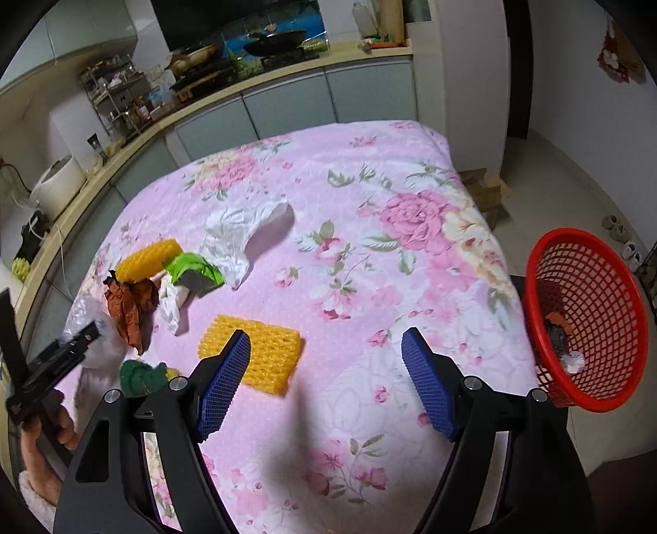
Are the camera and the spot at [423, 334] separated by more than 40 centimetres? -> no
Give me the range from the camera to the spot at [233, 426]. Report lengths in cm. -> 14.7 centimetres, roughly.
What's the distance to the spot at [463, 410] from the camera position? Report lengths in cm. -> Looks like 6.3 centimetres.
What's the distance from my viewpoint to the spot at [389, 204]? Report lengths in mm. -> 240 millimetres, roughly.
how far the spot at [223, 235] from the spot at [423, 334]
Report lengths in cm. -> approx 19.3 centimetres
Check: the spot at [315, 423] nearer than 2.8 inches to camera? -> no
